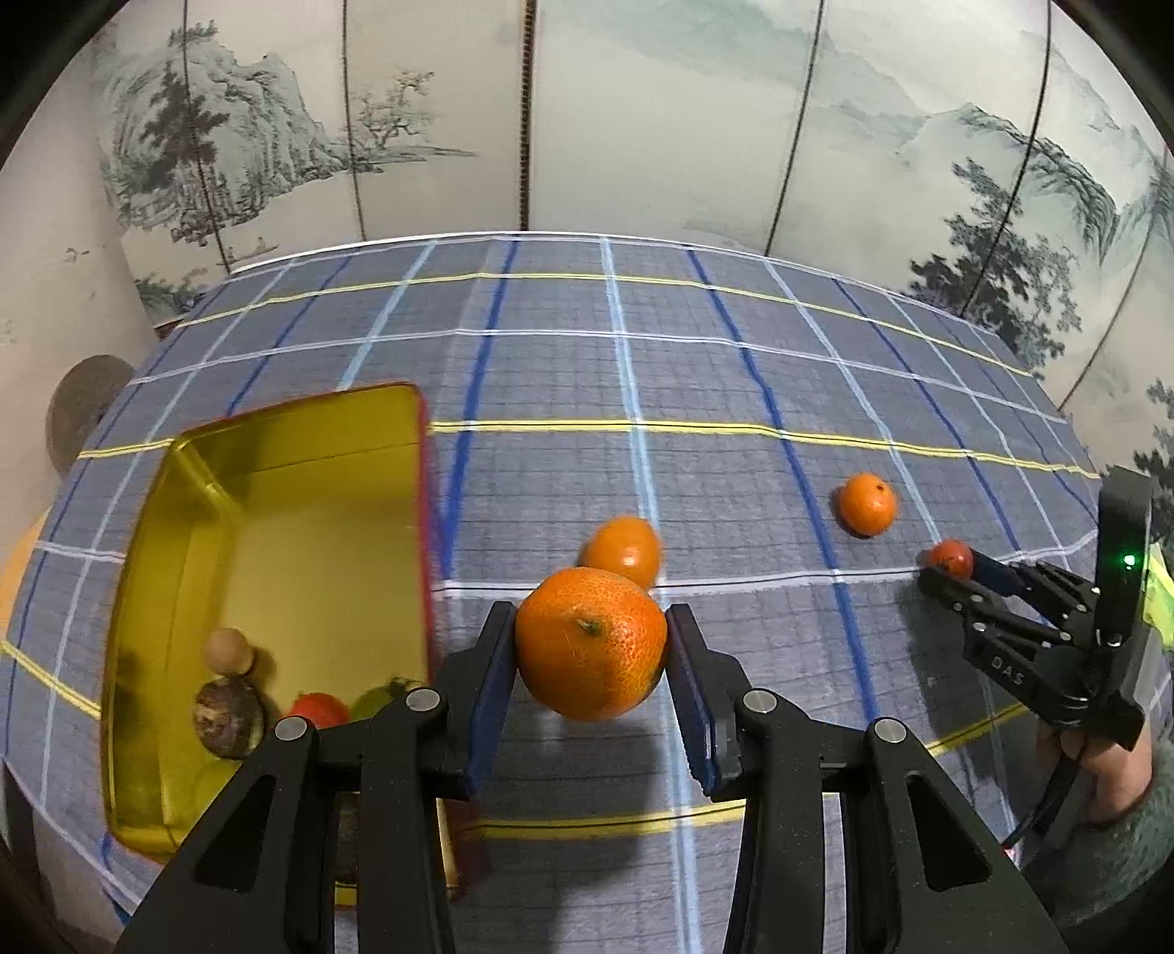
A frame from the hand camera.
- If you widened the canvas to add room next to the large orange mandarin at [592, 641] on the side away from the brown fruit at [227, 715], which edge would you extend, left or right?
- right
- Counting objects from the left edge of the photo, would the brown fruit at [227, 715] be counted before the large orange mandarin at [592, 641]?
- yes
